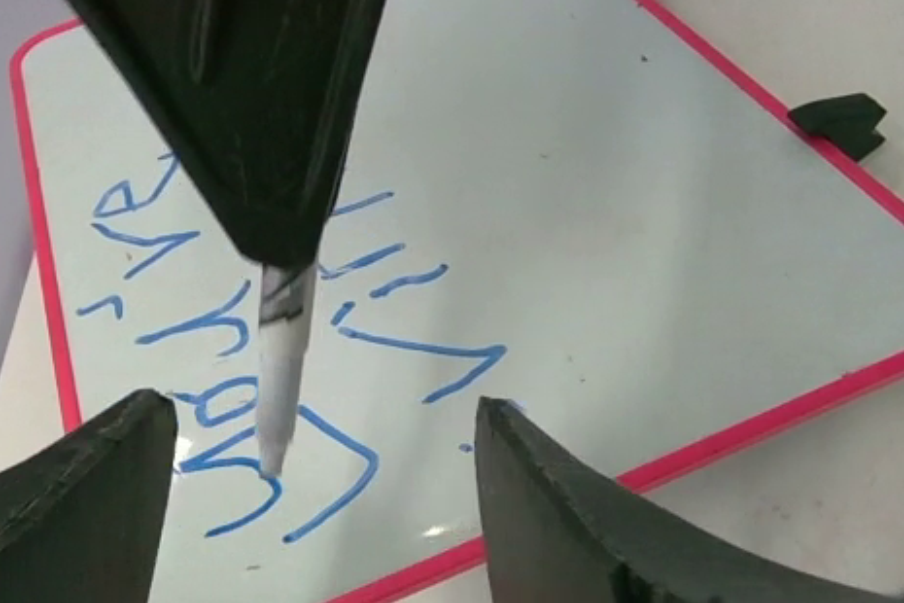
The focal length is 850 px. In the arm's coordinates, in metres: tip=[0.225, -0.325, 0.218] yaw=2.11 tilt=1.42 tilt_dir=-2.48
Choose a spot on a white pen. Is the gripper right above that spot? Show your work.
White pen: at (286, 283)
Spot straight below the gripper: (705, 588)
Error right in the image ≈ 0.002 m
Error up in the image ≈ 0.020 m
Image right, in the arm's axes = (cos(yaw), sin(yaw)) = (cos(2.11), sin(2.11)) = (-0.513, 0.858)
Image up, in the arm's axes = (-sin(yaw), cos(yaw)) = (-0.858, -0.513)
Move = error right · image right + error up · image up = 0.002 · (-0.513, 0.858) + 0.020 · (-0.858, -0.513) = (-0.018, -0.009) m
New position = tip + move = (0.225, -0.325) + (-0.018, -0.009) = (0.207, -0.334) m
Length of the move = √((-0.018)² + (-0.009)²) = 0.02012 m
Lined up (within 0.02 m)? 0.02012 ≥ 0.02, so no
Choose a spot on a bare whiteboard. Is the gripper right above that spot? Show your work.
Bare whiteboard: at (617, 259)
Spot straight below the gripper: (705, 588)
Error right in the image ≈ 0.012 m (measured parallel to the ground, though from here the point appears left of the landing spot)
Error up in the image ≈ 0.093 m
Image right, in the arm's axes = (cos(yaw), sin(yaw)) = (cos(2.11), sin(2.11)) = (-0.513, 0.858)
Image up, in the arm's axes = (-sin(yaw), cos(yaw)) = (-0.858, -0.513)
Move = error right · image right + error up · image up = 0.012 · (-0.513, 0.858) + 0.093 · (-0.858, -0.513) = (-0.086, -0.037) m
New position = tip + move = (0.225, -0.325) + (-0.086, -0.037) = (0.139, -0.362) m
Length of the move = √((-0.086)² + (-0.037)²) = 0.094 m
Lined up (within 0.02 m)? 0.094 ≥ 0.02, so no
